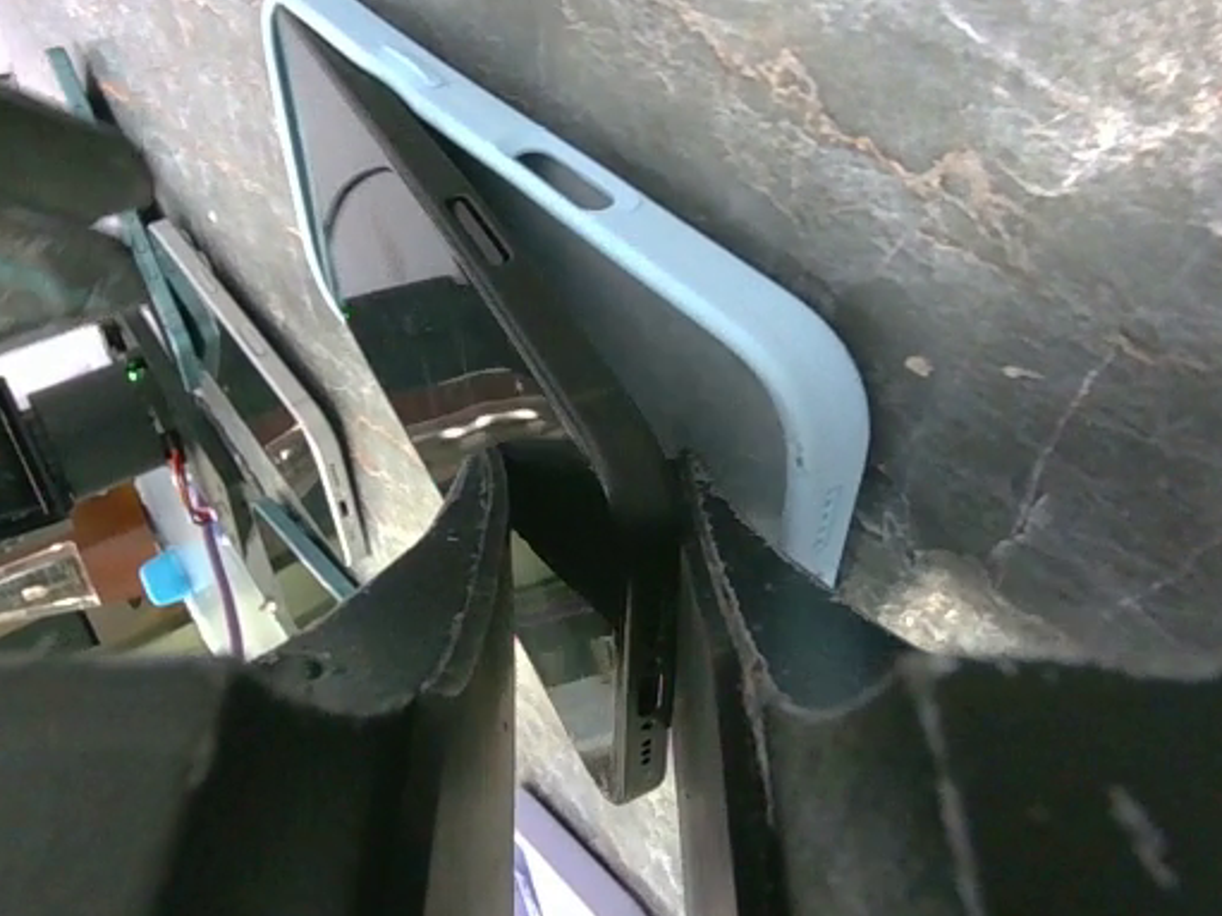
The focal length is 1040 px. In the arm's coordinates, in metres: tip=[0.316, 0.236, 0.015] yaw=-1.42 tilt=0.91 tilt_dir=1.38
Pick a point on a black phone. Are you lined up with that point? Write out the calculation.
Black phone: at (496, 379)
Where the gripper would land, going straight down: (681, 426)
Offset right in the image ≈ -0.013 m
Offset up in the image ≈ 0.012 m
Image right, in the arm's axes = (cos(yaw), sin(yaw)) = (cos(-1.42), sin(-1.42)) = (0.150, -0.989)
Image up, in the arm's axes = (-sin(yaw), cos(yaw)) = (0.989, 0.150)
Move = offset right × image right + offset up × image up = -0.013 × (0.150, -0.989) + 0.012 × (0.989, 0.150) = (0.010, 0.015) m
New position = tip + move = (0.316, 0.236) + (0.010, 0.015) = (0.326, 0.251) m
Distance to move = √(0.010² + 0.015²) = 0.018 m
Lined up (within 0.02 m)? 0.018 < 0.02, so yes
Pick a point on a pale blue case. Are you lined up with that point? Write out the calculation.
Pale blue case: at (749, 395)
Where the gripper would land, going straight down: (681, 426)
Offset right in the image ≈ 0.024 m
Offset up in the image ≈ 0.028 m
Image right, in the arm's axes = (cos(yaw), sin(yaw)) = (cos(-1.42), sin(-1.42)) = (0.150, -0.989)
Image up, in the arm's axes = (-sin(yaw), cos(yaw)) = (0.989, 0.150)
Move = offset right × image right + offset up × image up = 0.024 × (0.150, -0.989) + 0.028 × (0.989, 0.150) = (0.031, -0.020) m
New position = tip + move = (0.316, 0.236) + (0.031, -0.020) = (0.347, 0.216) m
Distance to move = √(0.031² + (-0.020)²) = 0.037 m
Lined up (within 0.02 m)? 0.037 ≥ 0.02, so no
